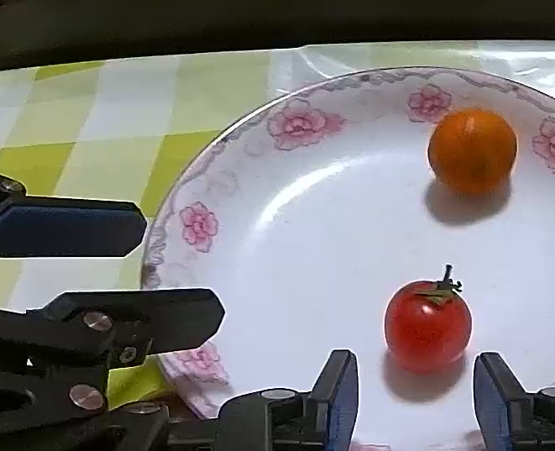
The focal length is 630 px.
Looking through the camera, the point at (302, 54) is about 323 mm away.
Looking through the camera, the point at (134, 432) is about 92 mm away.
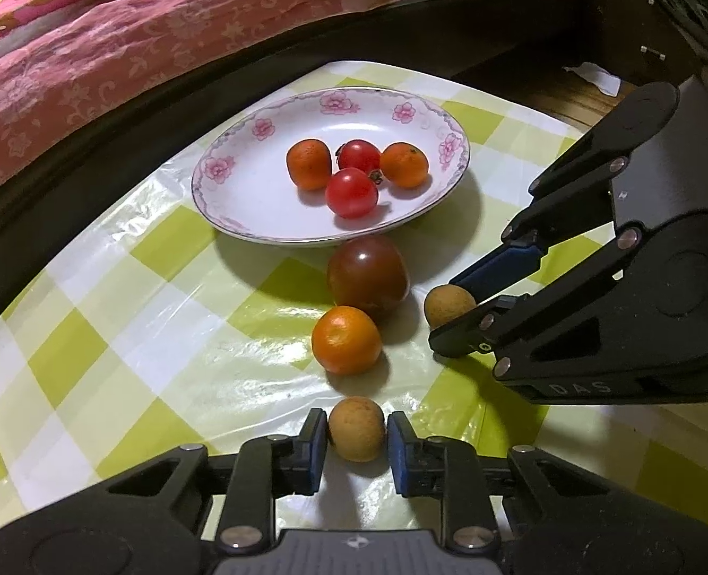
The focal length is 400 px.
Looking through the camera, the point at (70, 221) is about 262 mm away.
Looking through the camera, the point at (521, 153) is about 276 mm away.
